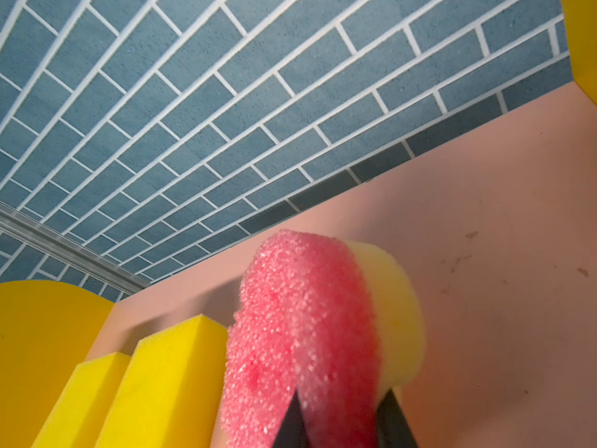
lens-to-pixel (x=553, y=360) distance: 10.4 centimetres
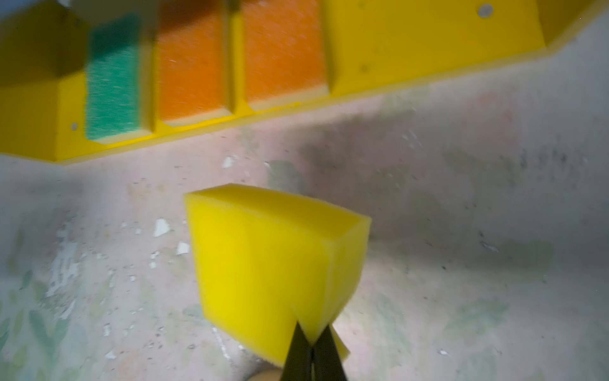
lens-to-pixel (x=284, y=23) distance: 17.1 centimetres
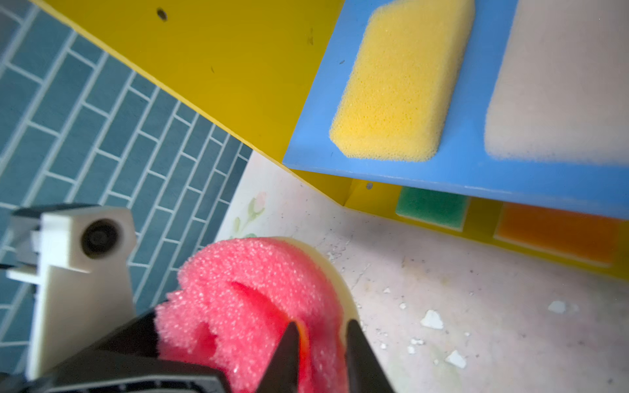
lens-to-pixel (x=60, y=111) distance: 37.0 centimetres
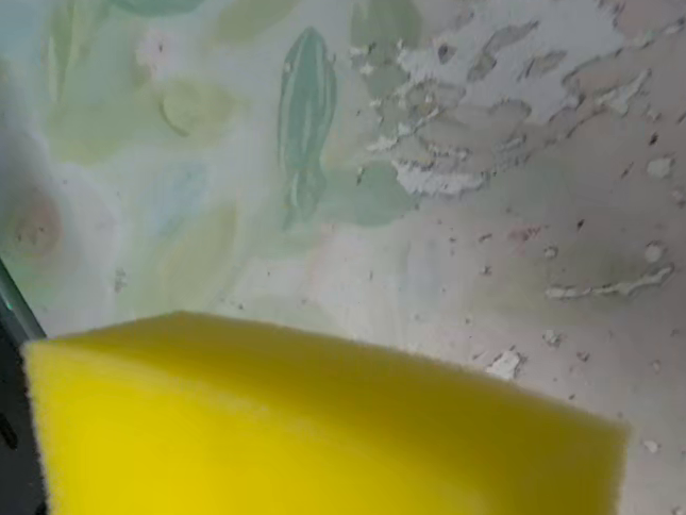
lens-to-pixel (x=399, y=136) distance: 26.3 centimetres
